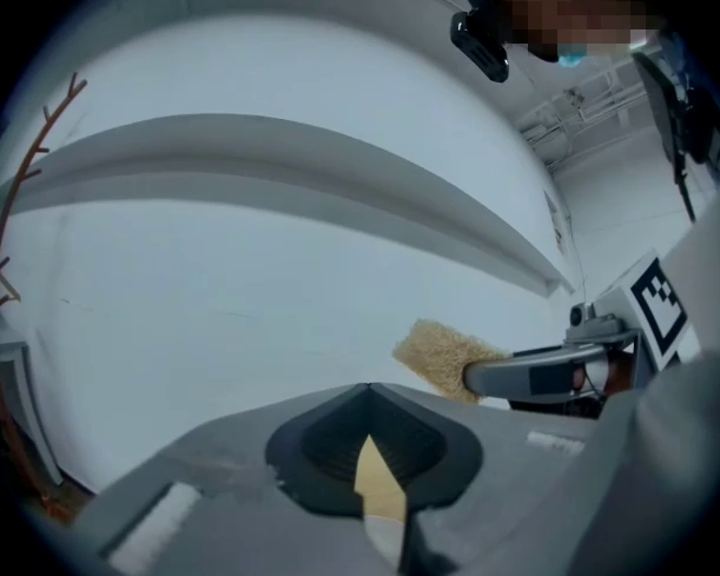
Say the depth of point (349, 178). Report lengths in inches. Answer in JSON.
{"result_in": 18.8}

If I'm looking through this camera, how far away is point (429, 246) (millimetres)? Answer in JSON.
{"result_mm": 576}

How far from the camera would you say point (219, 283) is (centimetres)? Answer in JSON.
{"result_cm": 35.1}

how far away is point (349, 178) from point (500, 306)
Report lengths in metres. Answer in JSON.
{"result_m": 0.836}

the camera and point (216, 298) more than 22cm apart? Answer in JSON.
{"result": true}

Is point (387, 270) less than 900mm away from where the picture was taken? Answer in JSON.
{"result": true}

